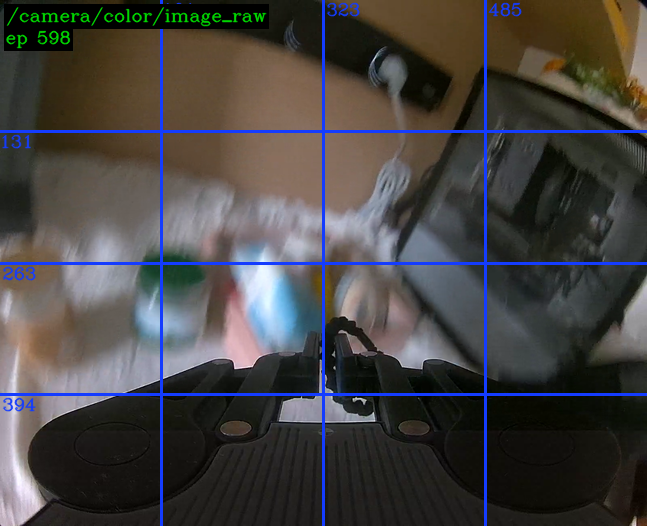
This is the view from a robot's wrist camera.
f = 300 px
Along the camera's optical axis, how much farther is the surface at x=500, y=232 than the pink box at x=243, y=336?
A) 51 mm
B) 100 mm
B) 100 mm
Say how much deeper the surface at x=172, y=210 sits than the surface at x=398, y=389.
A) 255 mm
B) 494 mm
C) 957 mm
A) 255 mm
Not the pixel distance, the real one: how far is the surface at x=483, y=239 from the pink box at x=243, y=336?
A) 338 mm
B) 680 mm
A) 338 mm
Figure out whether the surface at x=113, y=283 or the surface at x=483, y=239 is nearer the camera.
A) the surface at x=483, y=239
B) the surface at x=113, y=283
B) the surface at x=113, y=283
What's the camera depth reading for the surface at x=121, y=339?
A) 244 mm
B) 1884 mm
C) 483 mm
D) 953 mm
A) 244 mm
